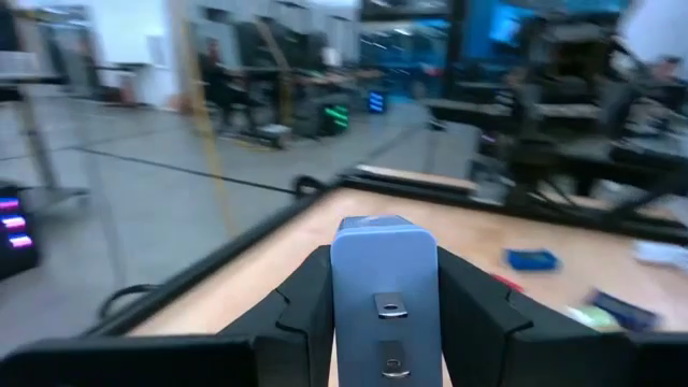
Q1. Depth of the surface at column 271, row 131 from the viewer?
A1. 4.49 m

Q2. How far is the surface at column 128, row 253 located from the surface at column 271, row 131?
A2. 2.69 m

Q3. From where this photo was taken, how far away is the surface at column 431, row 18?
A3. 5.44 m

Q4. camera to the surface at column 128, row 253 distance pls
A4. 2.09 m

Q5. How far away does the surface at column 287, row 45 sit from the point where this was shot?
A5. 4.63 m

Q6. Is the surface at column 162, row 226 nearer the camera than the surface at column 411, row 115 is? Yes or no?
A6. yes

